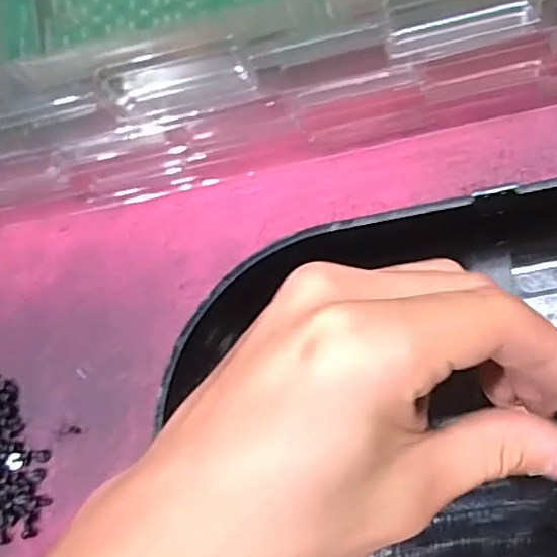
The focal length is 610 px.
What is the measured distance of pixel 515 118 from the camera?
0.247 meters

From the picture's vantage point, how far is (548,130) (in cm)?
24.2

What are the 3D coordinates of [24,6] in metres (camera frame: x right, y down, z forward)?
(-0.097, -0.107, 0.267)

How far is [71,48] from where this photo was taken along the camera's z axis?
0.261 metres

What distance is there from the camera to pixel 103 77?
225 millimetres

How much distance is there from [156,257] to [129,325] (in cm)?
3.1

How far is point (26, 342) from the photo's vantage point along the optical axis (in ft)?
0.922

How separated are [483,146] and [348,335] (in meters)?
0.155

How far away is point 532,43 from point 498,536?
180mm

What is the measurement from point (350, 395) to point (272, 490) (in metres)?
0.030

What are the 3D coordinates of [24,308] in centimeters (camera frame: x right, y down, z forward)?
(-10.6, 1.4, 28.6)

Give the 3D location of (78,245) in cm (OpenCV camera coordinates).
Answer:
(-8.5, -1.4, 28.9)

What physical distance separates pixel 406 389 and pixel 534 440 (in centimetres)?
5.2

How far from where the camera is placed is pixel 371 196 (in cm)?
25.6

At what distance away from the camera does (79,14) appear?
26.6 centimetres

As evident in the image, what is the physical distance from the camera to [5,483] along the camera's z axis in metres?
0.264

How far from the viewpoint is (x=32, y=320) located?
28.3 cm
